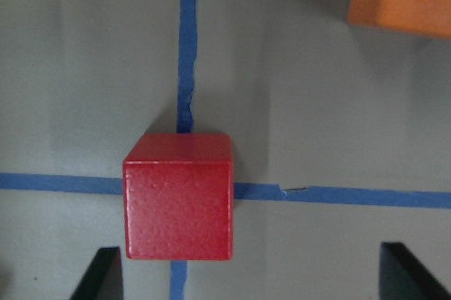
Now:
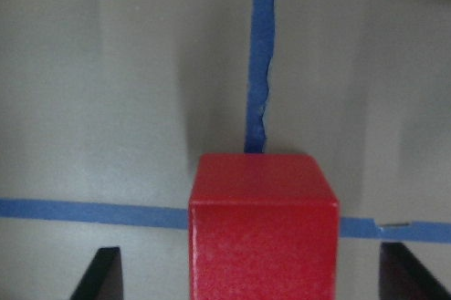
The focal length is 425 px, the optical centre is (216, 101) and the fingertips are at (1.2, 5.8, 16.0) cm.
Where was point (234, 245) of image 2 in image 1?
[157, 193]
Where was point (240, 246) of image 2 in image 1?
[161, 194]
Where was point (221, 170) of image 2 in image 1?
[153, 143]
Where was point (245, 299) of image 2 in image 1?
[165, 234]
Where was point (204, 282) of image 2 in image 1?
[136, 221]
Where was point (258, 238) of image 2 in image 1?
[174, 188]
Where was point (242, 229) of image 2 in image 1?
[162, 181]
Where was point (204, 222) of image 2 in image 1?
[134, 176]
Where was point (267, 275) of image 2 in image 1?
[182, 216]
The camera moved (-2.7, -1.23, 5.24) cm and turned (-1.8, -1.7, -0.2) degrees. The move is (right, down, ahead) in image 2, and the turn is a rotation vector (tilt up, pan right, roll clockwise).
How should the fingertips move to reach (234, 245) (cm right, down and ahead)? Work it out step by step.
Same point in image 1: (157, 193)
Lens distortion: small
With the camera's turn undone = (157, 193) rotated by (1.8, 1.7, 0.2) degrees = (170, 179)
Disparity in y = 179 - 245 = -66 px
Pixels from centre = 179 - 101 = 78 px
Depth = (focal length * move down - pixels from centre * move ahead) / disparity = (425 * (-1.23) - 78 * 5.24) / (-66) = (-522.75 - 408.72) / (-66) = -931.47 / (-66) = 14.1 cm
Right of the camera = (x - centre x) * depth / focal length = (234 - 216) * 14.1 / 425 = 0.6 cm
Down from the camera = (y - centre y) * depth / focal length = (245 - 101) * 14.1 / 425 = 4.8 cm
From the fingertips = (right, down, depth) - fingertips = (0.6, 4.8, 14.1) - (1.2, 5.8, 16.0) = (-0.6, -1.0, -1.9) cm
Would closing now pinch that exact spot? maybe
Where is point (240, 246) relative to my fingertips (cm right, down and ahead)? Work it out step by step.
Same point in image 1: (161, 194)
Lens distortion: small
With the camera's turn undone = (161, 194) rotated by (1.8, 1.7, 0.2) degrees = (174, 180)
Disparity in x = 174 - 240 = -66 px
Pixels from centre = 174 - 216 = -42 px
Depth = (focal length * move right - pixels from centre * move ahead) / disparity = (425 * (-2.7) - (-42) * 5.24) / (-66) = (-1147.5 - (-220.08)) / (-66) = -927.42 / (-66) = 14.1 cm
Right of the camera = (x - centre x) * depth / focal length = (240 - 216) * 14.1 / 425 = 0.8 cm
Down from the camera = (y - centre y) * depth / focal length = (246 - 101) * 14.1 / 425 = 4.8 cm
From the fingertips = (right, down, depth) - fingertips = (0.8, 4.8, 14.1) - (1.2, 5.8, 16.0) = (-0.4, -1.0, -1.9) cm
Would closing now pinch that exact spot? maybe
